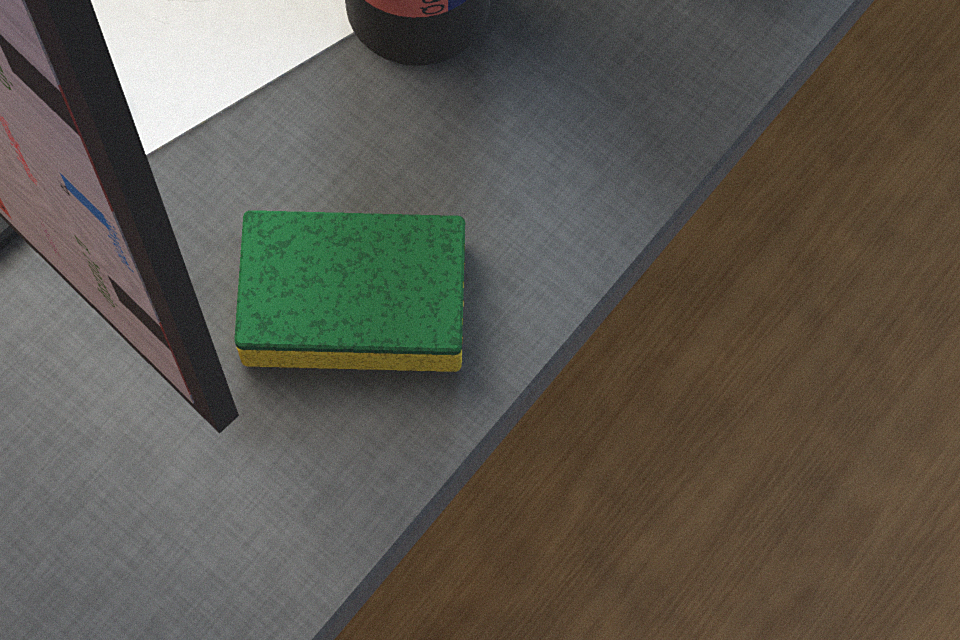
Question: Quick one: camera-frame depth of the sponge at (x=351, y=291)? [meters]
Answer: 0.708 m.

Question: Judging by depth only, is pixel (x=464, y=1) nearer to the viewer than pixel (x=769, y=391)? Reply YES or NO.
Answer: YES.

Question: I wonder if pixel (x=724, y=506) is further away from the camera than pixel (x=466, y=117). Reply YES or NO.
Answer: YES.

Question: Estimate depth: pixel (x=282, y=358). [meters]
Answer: 0.713 m.

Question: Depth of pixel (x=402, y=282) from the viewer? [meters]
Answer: 0.710 m.

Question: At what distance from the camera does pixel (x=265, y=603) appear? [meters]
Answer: 0.693 m.

